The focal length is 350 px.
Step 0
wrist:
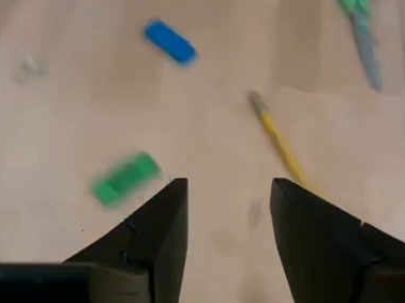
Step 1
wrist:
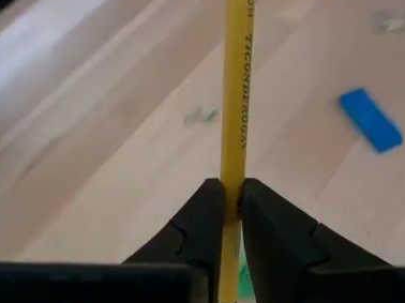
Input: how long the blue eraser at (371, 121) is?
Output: About 5.3cm.
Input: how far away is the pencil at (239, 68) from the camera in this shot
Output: About 9.2cm.
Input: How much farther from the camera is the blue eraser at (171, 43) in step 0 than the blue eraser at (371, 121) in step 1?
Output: 5.5cm.
